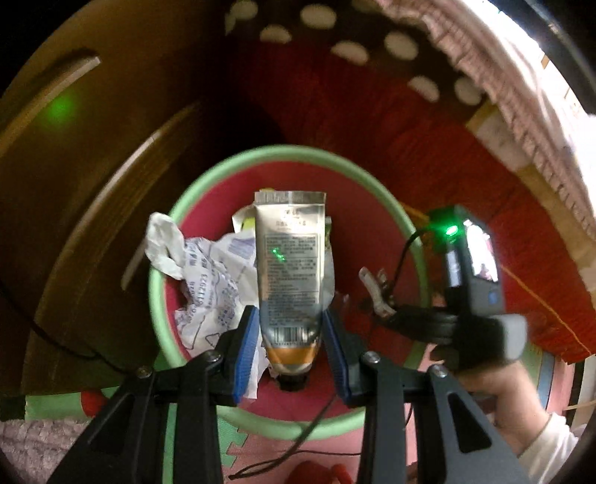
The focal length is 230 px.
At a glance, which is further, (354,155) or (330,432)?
(354,155)

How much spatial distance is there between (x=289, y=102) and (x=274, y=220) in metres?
0.191

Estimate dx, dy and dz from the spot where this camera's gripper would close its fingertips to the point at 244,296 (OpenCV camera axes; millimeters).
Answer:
(-35, -2, 47)

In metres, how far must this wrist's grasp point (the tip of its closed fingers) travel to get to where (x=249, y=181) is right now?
0.137

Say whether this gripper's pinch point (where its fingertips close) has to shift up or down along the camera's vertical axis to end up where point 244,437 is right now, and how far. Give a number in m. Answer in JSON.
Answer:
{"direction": "down", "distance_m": 0.294}

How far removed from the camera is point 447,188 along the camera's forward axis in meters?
0.235

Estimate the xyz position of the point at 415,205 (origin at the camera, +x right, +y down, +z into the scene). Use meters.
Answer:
(0.177, -0.069, 0.281)

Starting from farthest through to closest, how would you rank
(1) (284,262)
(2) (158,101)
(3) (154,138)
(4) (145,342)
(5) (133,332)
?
(4) (145,342) > (5) (133,332) > (3) (154,138) > (2) (158,101) > (1) (284,262)

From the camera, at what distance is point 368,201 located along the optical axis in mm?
236

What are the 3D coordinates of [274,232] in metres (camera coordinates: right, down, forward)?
(-0.007, -0.011, 0.111)

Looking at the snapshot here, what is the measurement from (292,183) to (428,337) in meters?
0.193

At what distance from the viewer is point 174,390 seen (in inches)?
2.49

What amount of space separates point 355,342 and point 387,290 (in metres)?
0.109

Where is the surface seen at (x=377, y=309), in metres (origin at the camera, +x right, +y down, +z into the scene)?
(0.073, 0.046, 0.174)

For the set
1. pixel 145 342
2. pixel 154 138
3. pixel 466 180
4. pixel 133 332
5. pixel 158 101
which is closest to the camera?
pixel 158 101

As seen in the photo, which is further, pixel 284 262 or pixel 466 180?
pixel 466 180

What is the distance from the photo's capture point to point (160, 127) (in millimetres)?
160

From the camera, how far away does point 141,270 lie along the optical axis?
22.2cm

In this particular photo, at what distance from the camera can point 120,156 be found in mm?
134

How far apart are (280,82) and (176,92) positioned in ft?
0.368

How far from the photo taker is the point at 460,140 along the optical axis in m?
0.175

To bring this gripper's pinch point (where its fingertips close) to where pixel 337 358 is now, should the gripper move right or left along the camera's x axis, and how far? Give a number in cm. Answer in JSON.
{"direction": "right", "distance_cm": 2.0}

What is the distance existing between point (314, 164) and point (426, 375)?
8.17 inches

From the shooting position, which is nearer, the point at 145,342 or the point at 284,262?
the point at 284,262

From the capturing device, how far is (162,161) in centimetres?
18.6

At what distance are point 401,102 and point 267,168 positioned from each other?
15.7 cm

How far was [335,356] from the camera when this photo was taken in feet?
0.284
